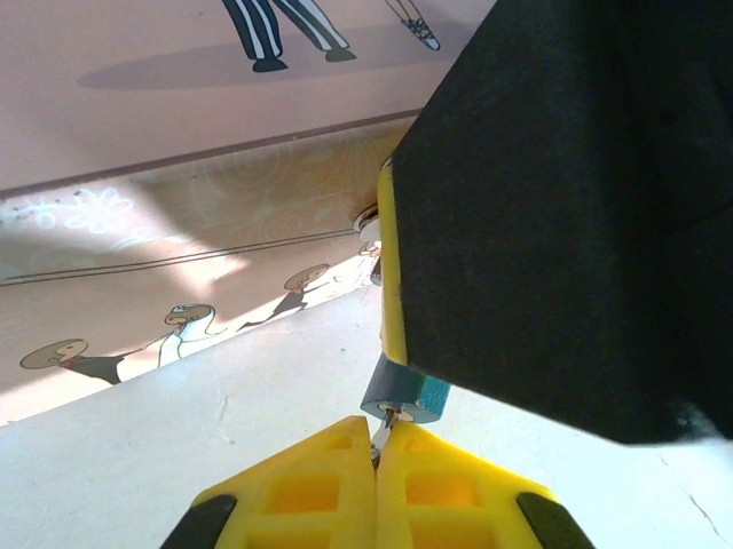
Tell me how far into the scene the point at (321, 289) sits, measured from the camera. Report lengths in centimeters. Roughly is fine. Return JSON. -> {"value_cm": 14}
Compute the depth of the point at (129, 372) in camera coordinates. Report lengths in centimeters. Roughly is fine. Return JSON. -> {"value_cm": 13}
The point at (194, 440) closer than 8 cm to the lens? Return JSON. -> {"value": false}
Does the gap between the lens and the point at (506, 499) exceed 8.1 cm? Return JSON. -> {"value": false}
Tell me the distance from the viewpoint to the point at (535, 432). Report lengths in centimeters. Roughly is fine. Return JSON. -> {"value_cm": 15}
